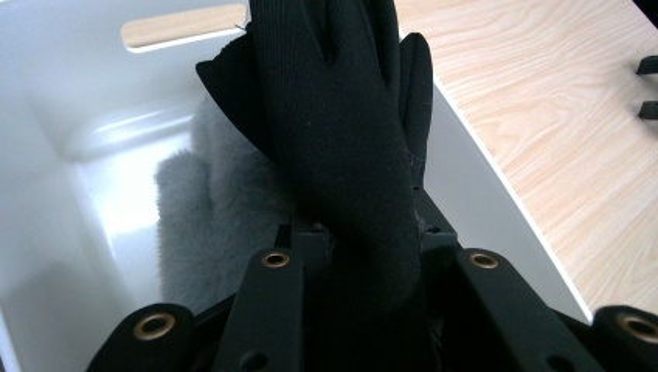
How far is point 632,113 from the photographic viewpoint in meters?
0.414

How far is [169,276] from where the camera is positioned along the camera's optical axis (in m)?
0.202

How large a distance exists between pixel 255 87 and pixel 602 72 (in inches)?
20.00

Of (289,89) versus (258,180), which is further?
(258,180)

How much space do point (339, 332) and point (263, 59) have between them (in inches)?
2.75

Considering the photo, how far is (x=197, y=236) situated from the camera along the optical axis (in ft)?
0.705

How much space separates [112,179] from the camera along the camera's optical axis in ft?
0.695

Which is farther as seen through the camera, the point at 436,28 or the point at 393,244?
the point at 436,28

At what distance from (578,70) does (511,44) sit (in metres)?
0.101

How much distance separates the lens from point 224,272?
0.697 feet

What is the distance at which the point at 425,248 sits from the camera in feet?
0.266

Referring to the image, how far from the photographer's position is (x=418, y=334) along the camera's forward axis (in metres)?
0.074

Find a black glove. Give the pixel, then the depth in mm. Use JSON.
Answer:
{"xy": [342, 140], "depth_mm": 85}

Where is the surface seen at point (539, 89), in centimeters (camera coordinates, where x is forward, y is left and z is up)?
(37.5, -23.5, 10.9)

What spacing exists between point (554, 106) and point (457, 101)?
0.135m

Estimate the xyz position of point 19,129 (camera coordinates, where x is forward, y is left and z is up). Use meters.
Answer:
(0.170, 0.158, 0.029)

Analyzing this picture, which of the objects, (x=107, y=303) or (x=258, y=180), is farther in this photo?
(x=258, y=180)

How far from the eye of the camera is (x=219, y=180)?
0.229 m
